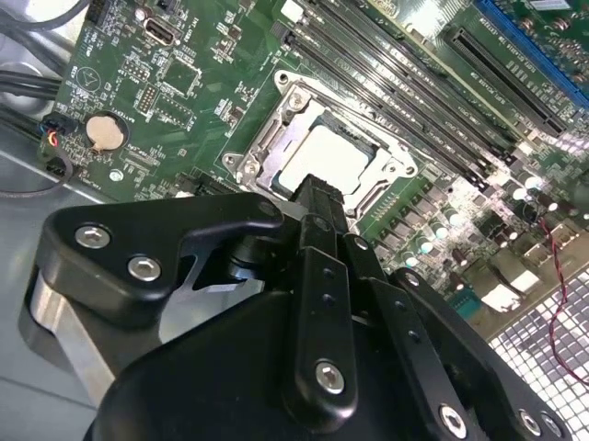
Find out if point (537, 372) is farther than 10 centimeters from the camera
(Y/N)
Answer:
Y
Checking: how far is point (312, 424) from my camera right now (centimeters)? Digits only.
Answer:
6.0
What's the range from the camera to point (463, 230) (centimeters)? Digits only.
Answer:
25.1
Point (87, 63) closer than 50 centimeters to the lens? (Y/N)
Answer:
Y
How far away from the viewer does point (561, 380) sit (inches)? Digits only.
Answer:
9.5
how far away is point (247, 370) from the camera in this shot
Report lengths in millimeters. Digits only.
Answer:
66
